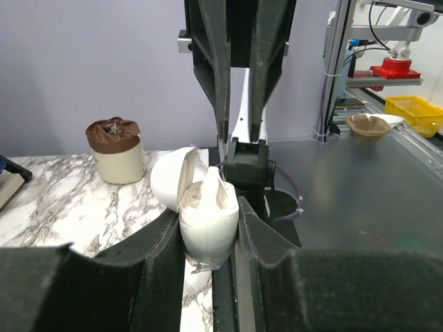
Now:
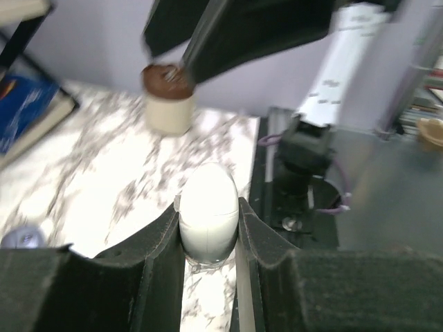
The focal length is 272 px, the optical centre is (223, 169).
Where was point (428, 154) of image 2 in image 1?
[364, 145]
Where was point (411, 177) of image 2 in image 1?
[353, 168]
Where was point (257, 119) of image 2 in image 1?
[207, 150]
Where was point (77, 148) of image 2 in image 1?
[35, 217]
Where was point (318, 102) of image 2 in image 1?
[248, 123]
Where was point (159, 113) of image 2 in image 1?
[111, 165]
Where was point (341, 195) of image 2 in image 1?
[296, 199]
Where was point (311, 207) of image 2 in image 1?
[268, 217]
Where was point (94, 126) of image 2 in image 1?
[49, 193]
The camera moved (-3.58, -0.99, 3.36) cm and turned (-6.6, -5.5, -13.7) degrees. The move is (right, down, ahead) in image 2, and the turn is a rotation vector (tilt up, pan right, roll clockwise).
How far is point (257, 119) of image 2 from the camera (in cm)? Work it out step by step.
Same point in image 1: (207, 150)
Lens distortion: small
With the camera's turn undone = (207, 150) rotated by (6.6, 5.5, 13.7) degrees = (242, 118)
Shift in x = 242 - 257 = -15 px
Pixels from centre = 242 - 223 = 19 px
Depth = (focal length * move right - pixels from centre * move ahead) / shift = (272 * (-3.58) - 19 * 3.36) / (-15) = (-973.76 - 63.84) / (-15) = -1037.6 / (-15) = 69.2 cm
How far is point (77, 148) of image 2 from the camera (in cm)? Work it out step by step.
Same point in image 1: (35, 217)
Lens distortion: small
With the camera's turn undone = (35, 217) rotated by (6.6, 5.5, 13.7) degrees = (70, 144)
Shift in x = 70 - 77 = -7 px, too small to triangulate
Estimated depth ≈ 53.8 cm
